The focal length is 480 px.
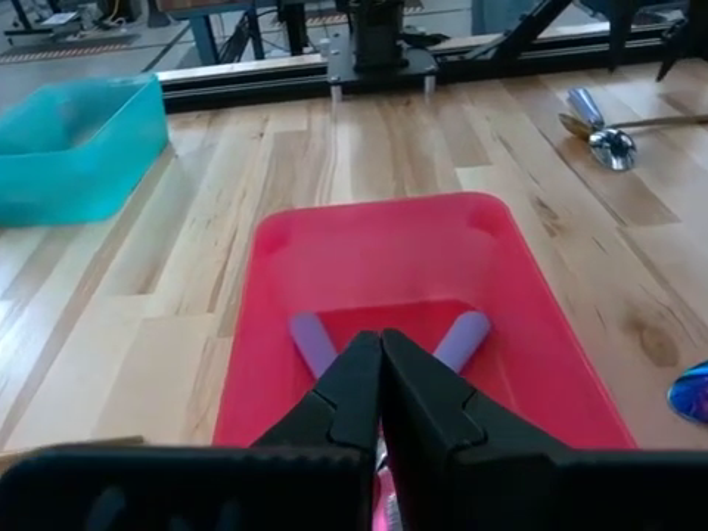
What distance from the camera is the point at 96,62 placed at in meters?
4.118

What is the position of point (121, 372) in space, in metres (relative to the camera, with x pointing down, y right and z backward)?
(0.061, -0.132, -0.265)

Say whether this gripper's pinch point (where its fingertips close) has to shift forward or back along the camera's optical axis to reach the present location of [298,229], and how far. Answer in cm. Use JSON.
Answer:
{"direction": "forward", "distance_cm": 14.6}

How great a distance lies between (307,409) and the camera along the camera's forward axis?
6.8cm

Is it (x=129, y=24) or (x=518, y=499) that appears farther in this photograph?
(x=129, y=24)

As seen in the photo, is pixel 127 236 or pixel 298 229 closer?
pixel 298 229

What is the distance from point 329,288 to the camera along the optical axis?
27.5 centimetres

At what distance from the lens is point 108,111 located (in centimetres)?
52.1

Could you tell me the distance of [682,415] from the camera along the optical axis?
0.216 m

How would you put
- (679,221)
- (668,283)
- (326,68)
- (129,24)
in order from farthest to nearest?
1. (129,24)
2. (326,68)
3. (679,221)
4. (668,283)

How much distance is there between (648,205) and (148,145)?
0.433m

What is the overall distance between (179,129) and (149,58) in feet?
13.681

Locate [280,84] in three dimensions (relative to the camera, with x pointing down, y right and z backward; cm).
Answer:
(-21.4, -8.7, -56.6)

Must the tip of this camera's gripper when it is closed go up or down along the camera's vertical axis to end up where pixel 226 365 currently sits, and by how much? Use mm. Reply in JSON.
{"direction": "down", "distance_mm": 35}

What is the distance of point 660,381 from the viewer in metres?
0.231

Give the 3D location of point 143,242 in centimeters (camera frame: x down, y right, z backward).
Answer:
(-1.8, -16.3, -36.5)

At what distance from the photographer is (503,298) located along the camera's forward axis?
9.76 inches

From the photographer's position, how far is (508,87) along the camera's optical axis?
54.1 centimetres

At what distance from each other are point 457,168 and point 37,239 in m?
0.354

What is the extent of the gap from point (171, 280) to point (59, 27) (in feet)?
21.030

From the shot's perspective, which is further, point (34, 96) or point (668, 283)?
point (34, 96)

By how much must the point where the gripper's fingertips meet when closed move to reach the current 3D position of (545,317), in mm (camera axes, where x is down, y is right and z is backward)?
(1, 71, -86)

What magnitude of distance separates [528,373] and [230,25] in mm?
2610

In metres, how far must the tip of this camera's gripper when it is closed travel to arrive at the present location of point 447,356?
0.141

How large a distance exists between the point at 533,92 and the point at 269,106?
297 mm

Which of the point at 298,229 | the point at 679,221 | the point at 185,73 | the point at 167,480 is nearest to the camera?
the point at 167,480

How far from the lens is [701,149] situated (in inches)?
15.65
